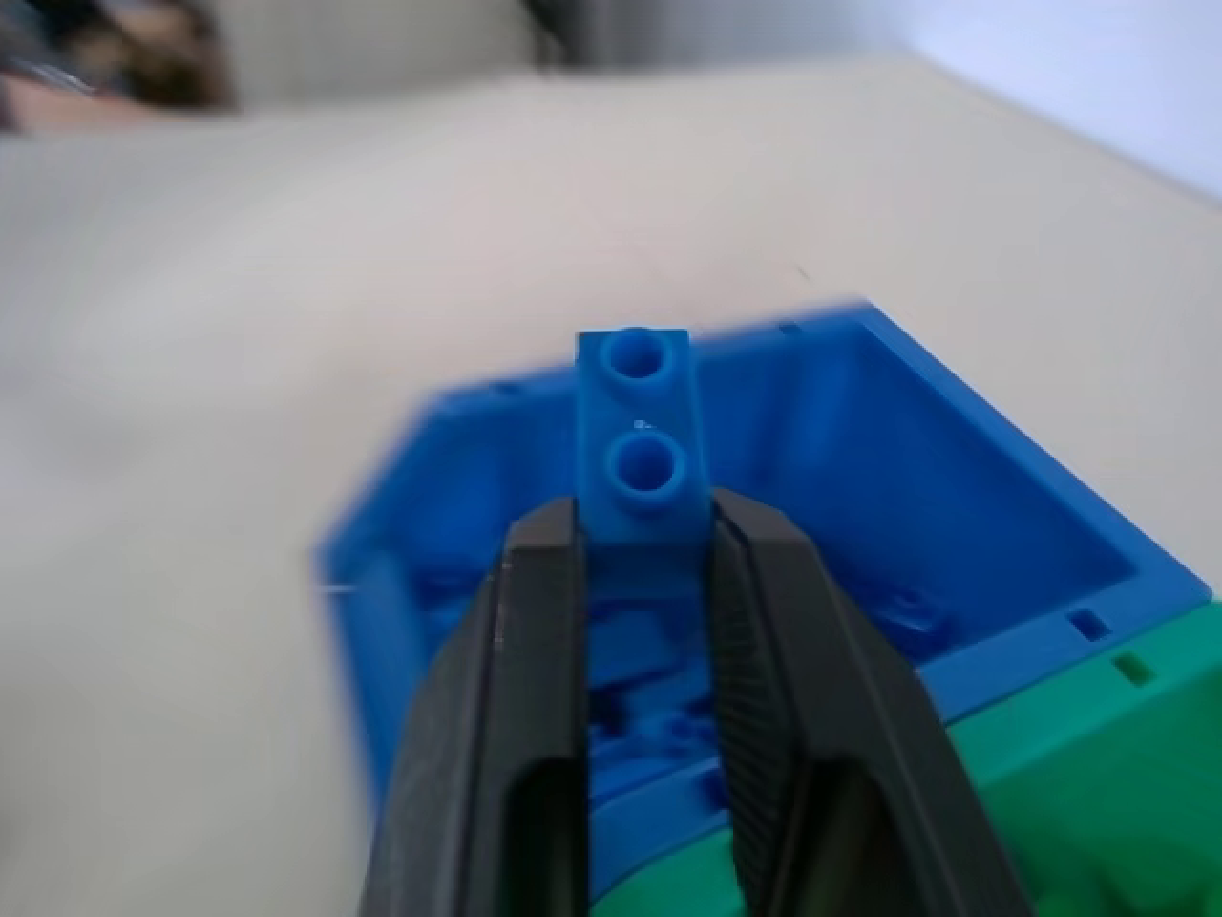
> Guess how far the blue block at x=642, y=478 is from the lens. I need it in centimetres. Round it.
Approximately 9 centimetres.
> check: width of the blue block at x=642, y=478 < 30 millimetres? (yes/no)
yes
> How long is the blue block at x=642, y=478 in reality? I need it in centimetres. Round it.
Probably 4 centimetres.
